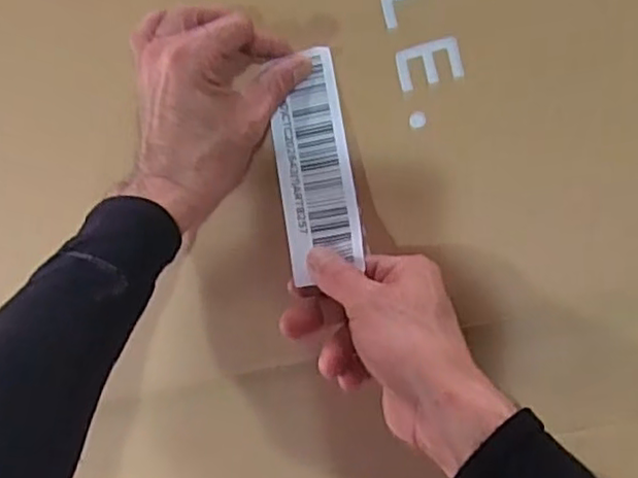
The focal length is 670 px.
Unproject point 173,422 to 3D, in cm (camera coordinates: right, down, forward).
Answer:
(-9.9, 12.6, 45.5)

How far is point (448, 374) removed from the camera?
1.049ft

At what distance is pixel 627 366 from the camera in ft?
1.345

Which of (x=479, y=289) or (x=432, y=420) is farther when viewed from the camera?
(x=479, y=289)

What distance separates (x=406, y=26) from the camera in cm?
42.0

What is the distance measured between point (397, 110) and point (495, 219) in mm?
92

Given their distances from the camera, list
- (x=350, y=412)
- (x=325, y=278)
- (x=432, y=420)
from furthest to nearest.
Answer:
(x=350, y=412), (x=325, y=278), (x=432, y=420)

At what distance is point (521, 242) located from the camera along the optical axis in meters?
0.416

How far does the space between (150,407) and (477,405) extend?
0.790 ft

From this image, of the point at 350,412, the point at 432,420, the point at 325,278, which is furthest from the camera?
the point at 350,412

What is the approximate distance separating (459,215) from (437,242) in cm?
2.2

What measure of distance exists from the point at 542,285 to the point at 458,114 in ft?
0.390

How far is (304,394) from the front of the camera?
433 mm

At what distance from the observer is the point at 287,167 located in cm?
41.9

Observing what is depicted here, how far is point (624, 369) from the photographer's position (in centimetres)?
41.0

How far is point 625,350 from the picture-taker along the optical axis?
1.346 feet

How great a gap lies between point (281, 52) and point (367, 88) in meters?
0.058

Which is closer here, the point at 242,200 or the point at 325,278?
the point at 325,278

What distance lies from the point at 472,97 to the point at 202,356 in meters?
0.243

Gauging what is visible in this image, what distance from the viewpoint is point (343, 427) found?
42.9 centimetres

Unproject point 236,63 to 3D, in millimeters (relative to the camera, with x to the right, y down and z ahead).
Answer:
(-54, -114, 433)

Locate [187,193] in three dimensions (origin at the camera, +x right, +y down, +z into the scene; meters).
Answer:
(-0.075, -0.026, 0.377)

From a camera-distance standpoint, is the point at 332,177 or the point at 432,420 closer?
the point at 432,420
